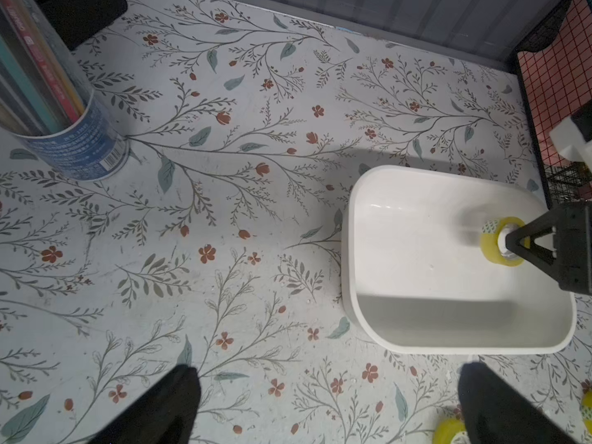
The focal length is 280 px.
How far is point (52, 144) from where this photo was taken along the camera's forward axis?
0.235 m

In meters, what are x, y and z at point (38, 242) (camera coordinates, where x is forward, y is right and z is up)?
(0.272, -0.224, -0.017)

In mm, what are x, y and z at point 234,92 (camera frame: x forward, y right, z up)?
(347, -73, 147)

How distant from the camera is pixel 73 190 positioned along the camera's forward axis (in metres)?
0.289

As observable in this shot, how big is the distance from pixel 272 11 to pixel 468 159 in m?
0.343

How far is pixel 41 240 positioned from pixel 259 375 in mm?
224

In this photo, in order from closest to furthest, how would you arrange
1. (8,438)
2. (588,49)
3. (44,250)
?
(8,438)
(44,250)
(588,49)

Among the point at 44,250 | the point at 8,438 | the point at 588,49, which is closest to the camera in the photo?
the point at 8,438

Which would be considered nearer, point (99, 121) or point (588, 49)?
point (99, 121)

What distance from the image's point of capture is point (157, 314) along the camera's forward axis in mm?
266

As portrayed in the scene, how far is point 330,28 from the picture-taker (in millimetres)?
404

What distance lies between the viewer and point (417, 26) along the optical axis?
0.438 m

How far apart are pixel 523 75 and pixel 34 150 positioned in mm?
649

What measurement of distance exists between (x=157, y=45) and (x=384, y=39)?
31.6 cm

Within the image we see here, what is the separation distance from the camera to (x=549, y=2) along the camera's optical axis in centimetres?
38.0

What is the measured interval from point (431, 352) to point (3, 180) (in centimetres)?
40.6

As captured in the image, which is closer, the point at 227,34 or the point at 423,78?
the point at 227,34

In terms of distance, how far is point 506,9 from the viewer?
1.304ft

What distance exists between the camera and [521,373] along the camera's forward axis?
11.49 inches

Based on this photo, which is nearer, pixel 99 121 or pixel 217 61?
pixel 99 121

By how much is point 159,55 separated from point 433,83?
37.5cm

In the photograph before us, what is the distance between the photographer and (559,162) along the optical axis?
37.7cm

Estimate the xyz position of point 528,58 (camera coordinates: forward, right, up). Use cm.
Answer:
(43.1, 39.9, 26.3)
